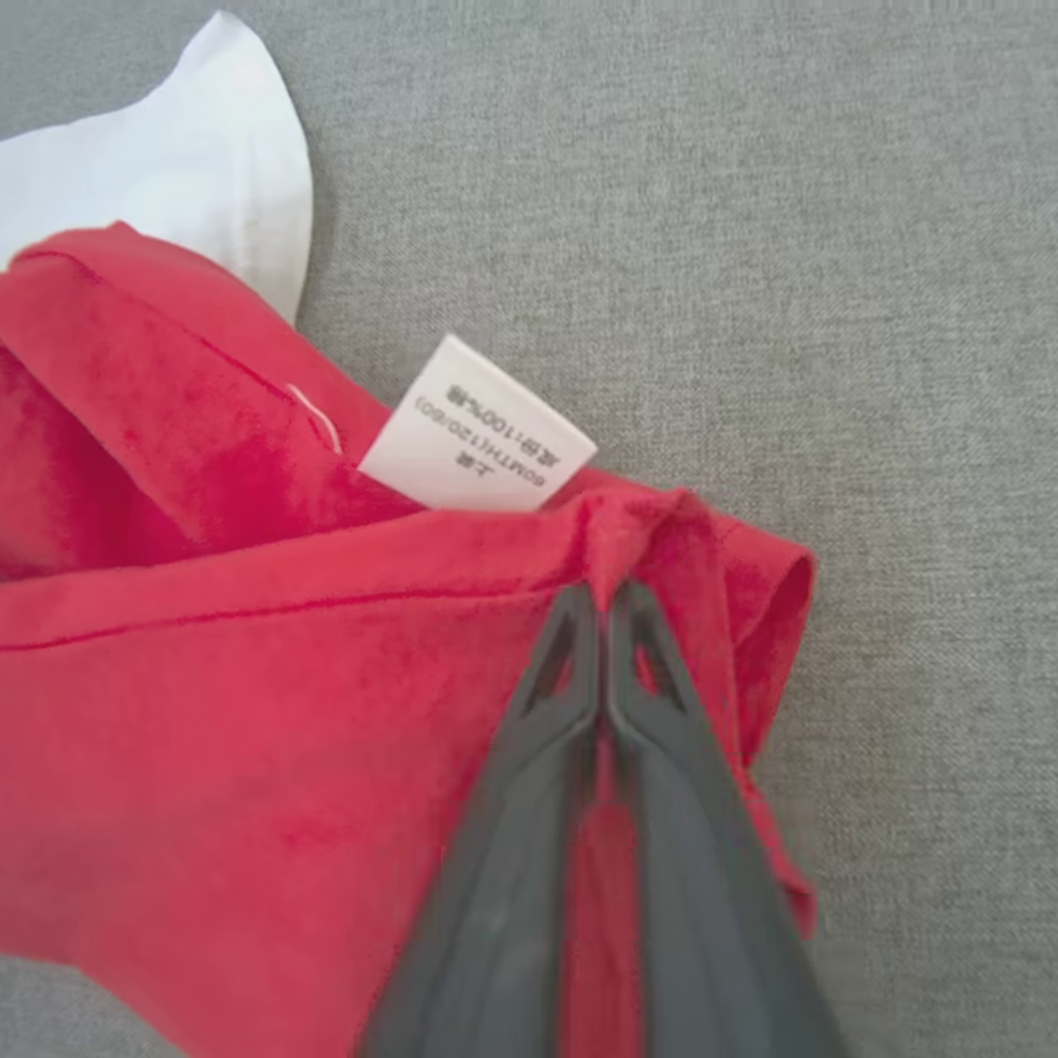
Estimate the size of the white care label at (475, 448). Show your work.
True size ≈ 2.6 cm
Opposite edges: (403, 399), (549, 499)
Size in the image = √((549 - 403)² + (499 - 399)²) = 177 px
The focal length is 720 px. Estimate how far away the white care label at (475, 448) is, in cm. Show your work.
Depth = focal length · true size / size in the image = 720 · 2.6 / 177 = 10.6 cm
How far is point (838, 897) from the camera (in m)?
0.124
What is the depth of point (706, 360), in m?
0.143
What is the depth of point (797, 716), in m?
0.129
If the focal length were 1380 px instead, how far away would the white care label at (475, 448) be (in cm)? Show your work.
Depth = focal length · true size / size in the image = 1380 · 2.6 / 177 = 20.3 cm
